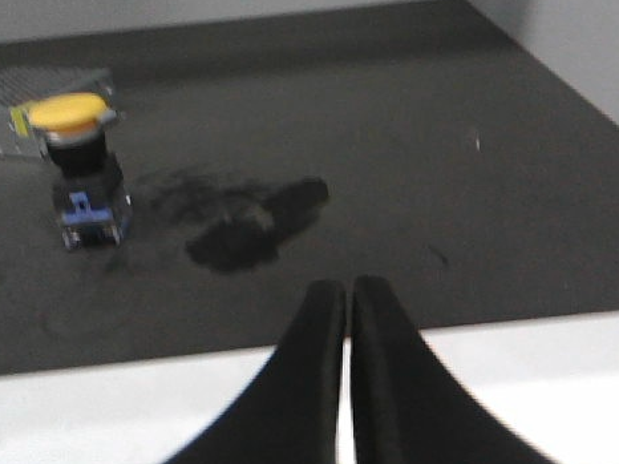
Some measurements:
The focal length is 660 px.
Sideways move to line up with the yellow button, please. I need it in cm.
14.0 cm to the left
Along the direction of approach, how far does the yellow button lie ahead of the tips, in cm?
approximately 23.0 cm
